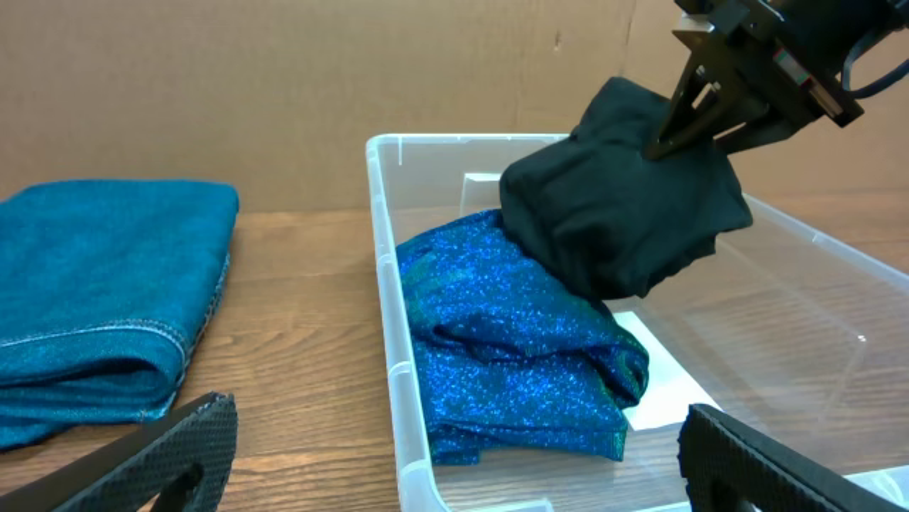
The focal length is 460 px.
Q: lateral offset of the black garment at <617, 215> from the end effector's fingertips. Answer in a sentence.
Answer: Seen from the wrist camera, the black garment at <617, 215> is offset from the fingertips by 10cm right.
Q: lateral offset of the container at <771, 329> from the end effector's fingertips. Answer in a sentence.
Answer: Seen from the wrist camera, the container at <771, 329> is offset from the fingertips by 23cm right.
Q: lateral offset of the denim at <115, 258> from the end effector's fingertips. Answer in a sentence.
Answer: Seen from the wrist camera, the denim at <115, 258> is offset from the fingertips by 27cm left.
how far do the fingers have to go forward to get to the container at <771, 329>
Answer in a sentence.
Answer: Looking down the gripper's axis, the fingertips are behind the container at <771, 329> by 20cm.
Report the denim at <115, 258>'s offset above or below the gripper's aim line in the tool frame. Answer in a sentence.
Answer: The up/down move of the end effector in its own frame that lines it up with the denim at <115, 258> is 9cm down.
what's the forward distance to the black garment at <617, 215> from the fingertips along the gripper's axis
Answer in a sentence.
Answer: The axial distance from the jaws to the black garment at <617, 215> is 21cm.
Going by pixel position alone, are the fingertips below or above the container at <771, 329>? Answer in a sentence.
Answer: In the image, the fingertips are below the container at <771, 329>.
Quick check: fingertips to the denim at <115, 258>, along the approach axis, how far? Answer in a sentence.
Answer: Counting only the direction the gripper points, the denim at <115, 258> is ahead of the jaw tips by 26cm.
